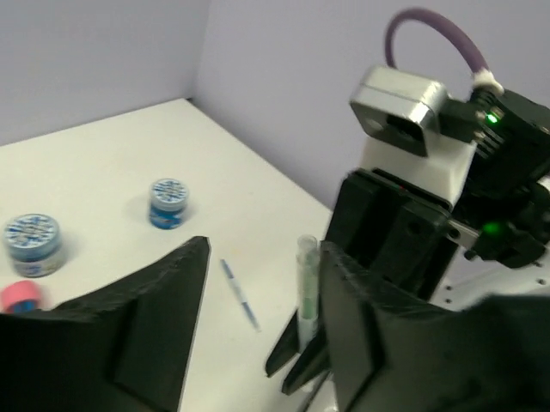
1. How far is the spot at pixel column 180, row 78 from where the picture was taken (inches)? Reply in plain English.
The distance between the lens and the spot at pixel column 180, row 78 is 35.0 in.
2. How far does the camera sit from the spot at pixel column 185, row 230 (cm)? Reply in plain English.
Looking through the camera, the spot at pixel column 185, row 230 is about 63.1 cm away.
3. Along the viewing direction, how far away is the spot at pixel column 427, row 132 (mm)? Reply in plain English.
Seen from the camera, the spot at pixel column 427, row 132 lies at a depth of 160 mm.
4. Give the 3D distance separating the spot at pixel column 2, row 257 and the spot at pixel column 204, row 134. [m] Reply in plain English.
The 3D distance between the spot at pixel column 2, row 257 and the spot at pixel column 204, row 134 comes to 0.500 m.
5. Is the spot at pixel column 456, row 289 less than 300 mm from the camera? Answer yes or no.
no
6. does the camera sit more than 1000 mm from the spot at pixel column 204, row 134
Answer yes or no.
no
